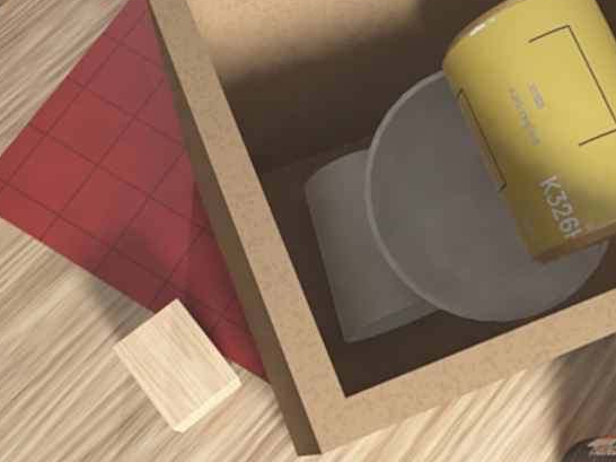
Quick one: depth of the block at (x=177, y=366) (centimetres)? No need to be exact. Number only. 41
Quick one: depth of the can at (x=561, y=122) (centimetres)? No need to be exact. Number only. 29
Quick one: depth of the surface at (x=63, y=446) (centimetres)? No need to be exact. Number only. 44
Quick one: depth of the surface at (x=580, y=354) (centimetres)? No need to be exact. Number only. 47
Quick one: depth of the surface at (x=463, y=168) (centimetres)? No need to be exact. Number only. 41
Quick one: depth of the surface at (x=433, y=51) (centimetres)? No need to be exact. Number only. 42
Does the surface at (x=222, y=79) or the surface at (x=343, y=166) sit farther from the camera? surface at (x=343, y=166)
Measure how far the surface at (x=343, y=166) and the block at (x=177, y=366) are from each other. Give it in centimetres. No need to be exact. Number only. 15
